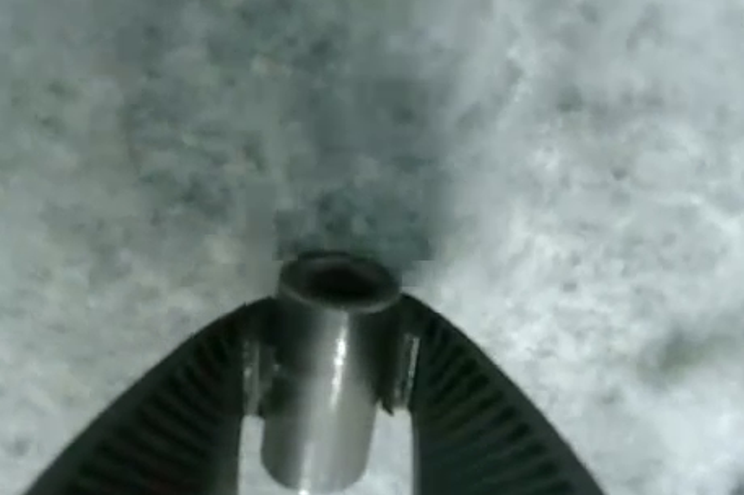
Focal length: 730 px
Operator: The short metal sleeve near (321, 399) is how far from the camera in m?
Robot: 0.111
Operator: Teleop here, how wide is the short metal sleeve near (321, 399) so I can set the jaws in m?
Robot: 0.017
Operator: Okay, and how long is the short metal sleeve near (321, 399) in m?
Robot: 0.038
